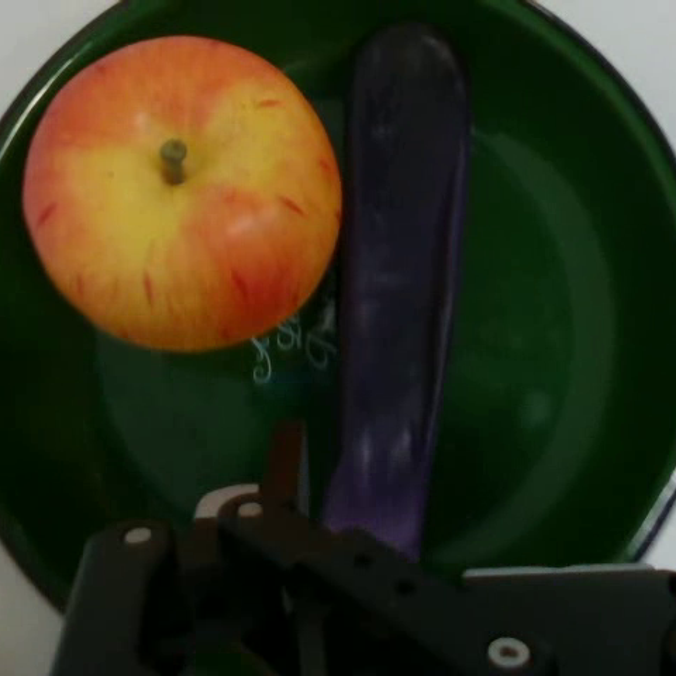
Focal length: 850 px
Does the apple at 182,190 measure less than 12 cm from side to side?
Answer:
yes
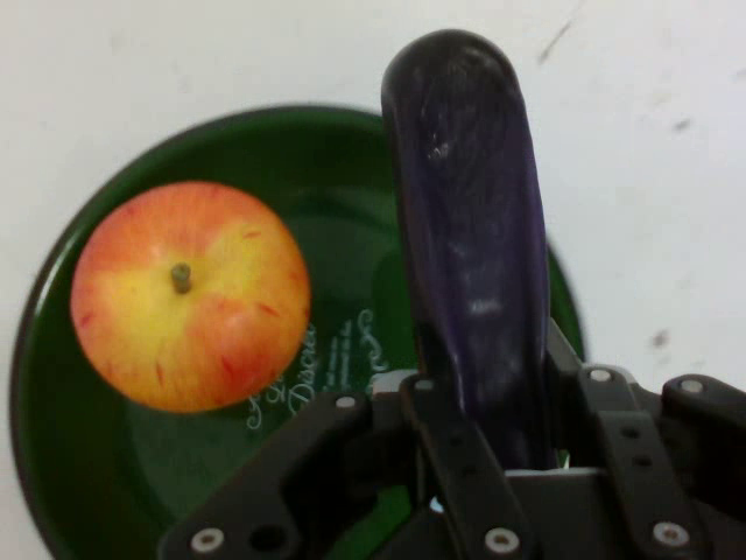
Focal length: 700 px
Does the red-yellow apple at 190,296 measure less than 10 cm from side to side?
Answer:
yes
